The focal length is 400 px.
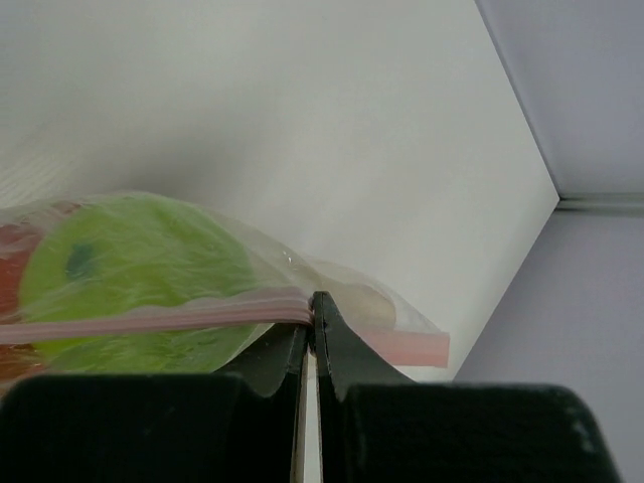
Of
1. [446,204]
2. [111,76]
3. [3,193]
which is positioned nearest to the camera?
[3,193]

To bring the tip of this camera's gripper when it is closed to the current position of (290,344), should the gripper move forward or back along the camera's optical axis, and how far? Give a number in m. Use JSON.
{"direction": "back", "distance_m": 0.056}

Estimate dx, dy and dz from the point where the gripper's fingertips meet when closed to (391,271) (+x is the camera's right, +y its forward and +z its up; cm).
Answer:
(9.6, 37.4, -1.5)

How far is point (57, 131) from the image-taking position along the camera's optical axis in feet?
1.020

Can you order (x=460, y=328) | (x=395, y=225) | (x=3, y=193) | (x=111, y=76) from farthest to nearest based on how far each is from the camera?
(x=460, y=328), (x=395, y=225), (x=111, y=76), (x=3, y=193)

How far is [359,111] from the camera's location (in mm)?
468

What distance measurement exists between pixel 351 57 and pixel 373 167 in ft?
0.423

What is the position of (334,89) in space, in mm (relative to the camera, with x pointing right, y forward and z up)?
(14, 445, 177)

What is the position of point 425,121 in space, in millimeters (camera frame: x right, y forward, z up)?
(139, 529, 166)

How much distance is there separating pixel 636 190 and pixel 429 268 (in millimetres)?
417

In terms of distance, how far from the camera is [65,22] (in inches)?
12.08

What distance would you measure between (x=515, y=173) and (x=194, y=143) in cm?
52.8

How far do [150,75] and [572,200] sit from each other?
0.753 meters

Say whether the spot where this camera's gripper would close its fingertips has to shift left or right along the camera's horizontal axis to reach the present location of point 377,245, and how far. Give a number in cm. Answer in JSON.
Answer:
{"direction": "right", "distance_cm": 7.5}

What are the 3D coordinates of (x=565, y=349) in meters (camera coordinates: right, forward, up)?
(0.364, 0.584, -0.157)

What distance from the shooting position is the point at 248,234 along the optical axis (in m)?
0.384

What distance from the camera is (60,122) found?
31.1cm

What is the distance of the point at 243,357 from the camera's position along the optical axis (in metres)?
0.084

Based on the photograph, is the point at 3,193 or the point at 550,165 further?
the point at 550,165

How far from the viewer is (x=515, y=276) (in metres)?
0.689

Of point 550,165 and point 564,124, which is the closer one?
point 564,124

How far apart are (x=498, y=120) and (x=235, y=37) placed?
0.432 m

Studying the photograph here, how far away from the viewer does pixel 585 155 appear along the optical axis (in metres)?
0.675

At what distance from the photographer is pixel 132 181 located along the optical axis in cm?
34.4

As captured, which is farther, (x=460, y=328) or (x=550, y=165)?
(x=550, y=165)

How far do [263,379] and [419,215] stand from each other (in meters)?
0.495

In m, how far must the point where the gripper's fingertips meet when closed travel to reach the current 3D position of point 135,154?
0.270
